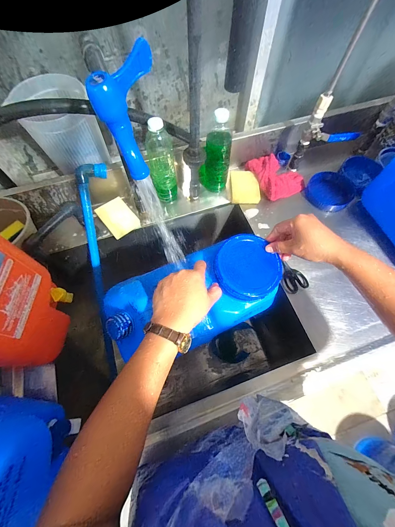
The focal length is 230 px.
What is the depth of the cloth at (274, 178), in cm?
65.8
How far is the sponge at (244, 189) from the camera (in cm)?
65.8
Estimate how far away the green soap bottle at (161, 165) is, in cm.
56.8
